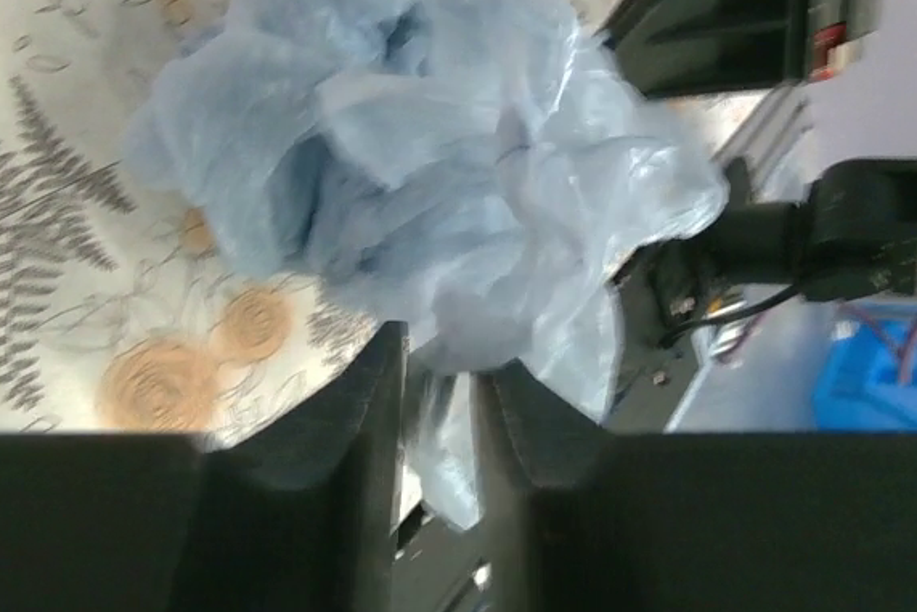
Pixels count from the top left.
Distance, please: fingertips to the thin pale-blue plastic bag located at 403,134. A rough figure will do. approximately 45 millimeters
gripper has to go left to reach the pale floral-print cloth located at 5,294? yes
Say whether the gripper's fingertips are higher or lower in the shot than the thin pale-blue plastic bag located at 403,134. lower
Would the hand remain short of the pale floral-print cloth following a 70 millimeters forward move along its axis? no
